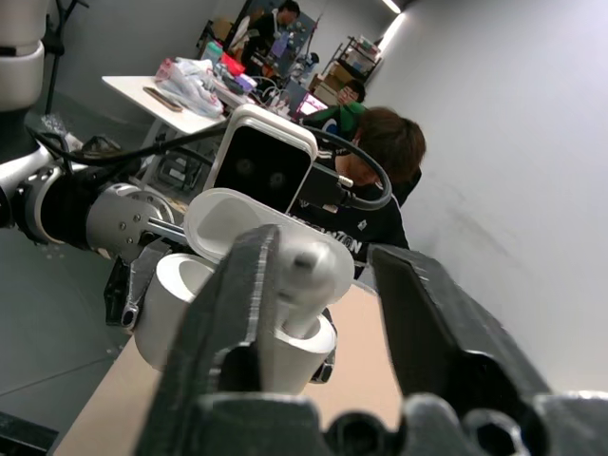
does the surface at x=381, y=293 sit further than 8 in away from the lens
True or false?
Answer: false
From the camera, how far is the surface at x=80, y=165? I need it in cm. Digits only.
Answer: 28.0
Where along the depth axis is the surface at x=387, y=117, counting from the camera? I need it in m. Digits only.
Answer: 1.027
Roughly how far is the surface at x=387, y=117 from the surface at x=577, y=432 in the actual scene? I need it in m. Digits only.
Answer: 1.053
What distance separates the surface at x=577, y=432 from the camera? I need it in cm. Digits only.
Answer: 4.8
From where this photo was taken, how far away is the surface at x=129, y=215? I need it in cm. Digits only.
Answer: 25.8
